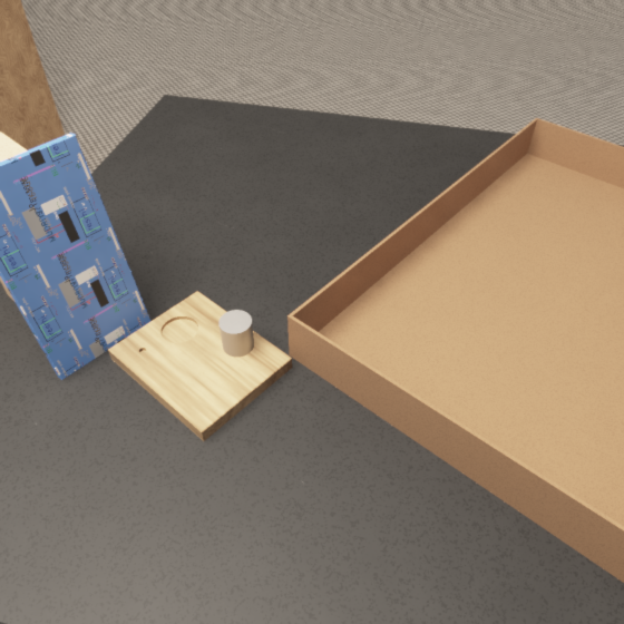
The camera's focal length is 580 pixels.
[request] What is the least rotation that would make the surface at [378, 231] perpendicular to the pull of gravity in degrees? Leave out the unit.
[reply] 0
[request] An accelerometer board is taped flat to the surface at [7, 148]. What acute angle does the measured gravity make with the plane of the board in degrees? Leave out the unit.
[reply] 90
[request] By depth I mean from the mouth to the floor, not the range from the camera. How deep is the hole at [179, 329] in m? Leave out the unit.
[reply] 0.003
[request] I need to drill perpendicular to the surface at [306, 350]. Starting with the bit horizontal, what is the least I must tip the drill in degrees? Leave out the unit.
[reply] 0
